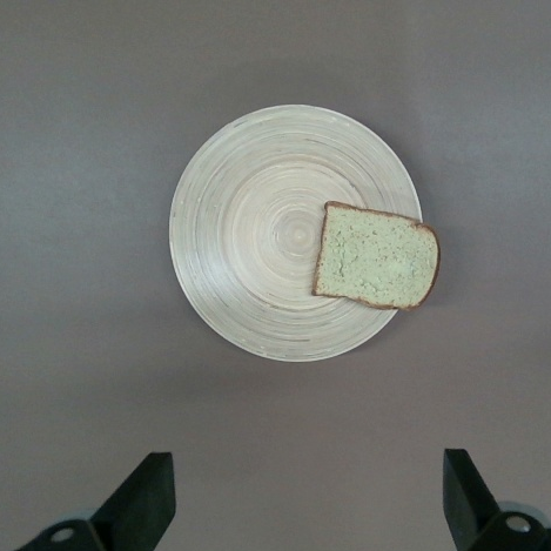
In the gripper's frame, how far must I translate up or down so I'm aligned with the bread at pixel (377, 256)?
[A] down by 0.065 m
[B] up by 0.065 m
B
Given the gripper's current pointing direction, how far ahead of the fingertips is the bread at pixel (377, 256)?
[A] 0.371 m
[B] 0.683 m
A
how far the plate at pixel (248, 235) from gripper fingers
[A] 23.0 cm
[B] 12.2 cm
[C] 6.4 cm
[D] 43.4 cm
D
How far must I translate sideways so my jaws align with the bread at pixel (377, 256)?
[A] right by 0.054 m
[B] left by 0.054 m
A
